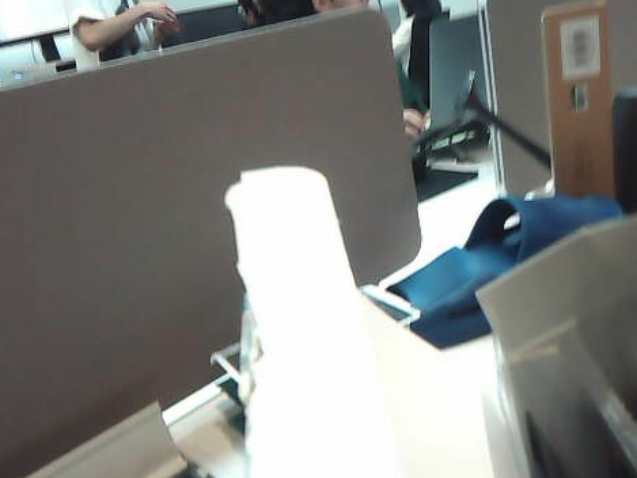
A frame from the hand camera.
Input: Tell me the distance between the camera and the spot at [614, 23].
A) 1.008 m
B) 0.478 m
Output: A
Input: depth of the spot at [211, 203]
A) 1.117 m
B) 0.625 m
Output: B
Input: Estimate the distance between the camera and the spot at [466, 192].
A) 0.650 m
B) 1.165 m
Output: B
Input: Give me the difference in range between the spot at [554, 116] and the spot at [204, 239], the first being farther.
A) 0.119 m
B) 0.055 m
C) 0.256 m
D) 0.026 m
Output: A
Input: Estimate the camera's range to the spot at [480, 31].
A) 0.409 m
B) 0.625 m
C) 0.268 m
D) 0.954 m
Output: D
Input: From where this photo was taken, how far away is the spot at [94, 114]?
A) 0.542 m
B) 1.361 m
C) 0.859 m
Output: A
